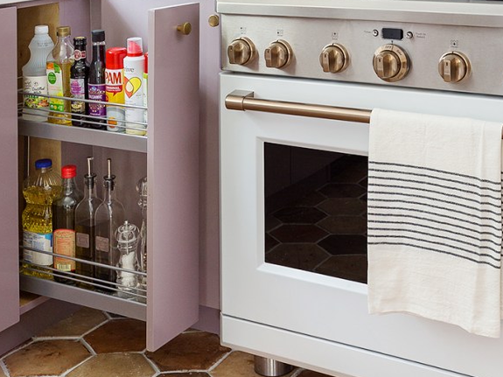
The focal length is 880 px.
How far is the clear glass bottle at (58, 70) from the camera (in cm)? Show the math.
Edges: (61, 26), (58, 124)
True size ≈ 24.4 cm
Size in pixels = √((61 - 58)² + (124 - 26)²) = 98 px
Depth = focal length · true size / size in pixels = 880 · 24.4 / 98 = 219.1 cm
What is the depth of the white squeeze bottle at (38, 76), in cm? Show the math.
Edges: (40, 25), (32, 116)
True size ≈ 22.8 cm
Size in pixels = √((40 - 32)² + (116 - 25)²) = 91 px
Depth = focal length · true size / size in pixels = 880 · 22.8 / 91 = 220.5 cm
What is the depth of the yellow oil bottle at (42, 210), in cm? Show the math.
Edges: (44, 158), (34, 275)
True size ≈ 29.8 cm
Size in pixels = √((44 - 34)² + (275 - 158)²) = 117 px
Depth = focal length · true size / size in pixels = 880 · 29.8 / 117 = 224.1 cm
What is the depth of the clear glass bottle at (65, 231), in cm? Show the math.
Edges: (67, 165), (61, 282)
True size ≈ 29.6 cm
Size in pixels = √((67 - 61)² + (282 - 165)²) = 117 px
Depth = focal length · true size / size in pixels = 880 · 29.6 / 117 = 222.6 cm
